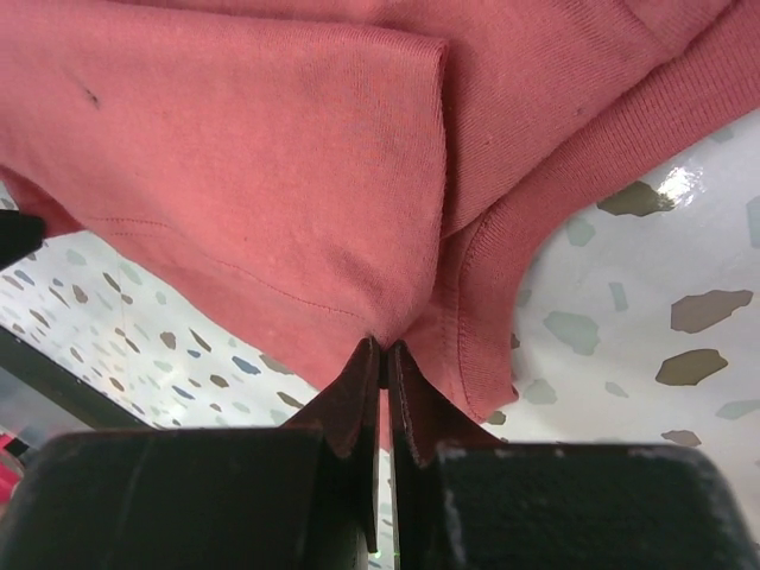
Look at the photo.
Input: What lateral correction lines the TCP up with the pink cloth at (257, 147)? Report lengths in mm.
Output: left by 36 mm
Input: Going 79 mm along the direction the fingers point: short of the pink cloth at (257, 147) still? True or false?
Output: false
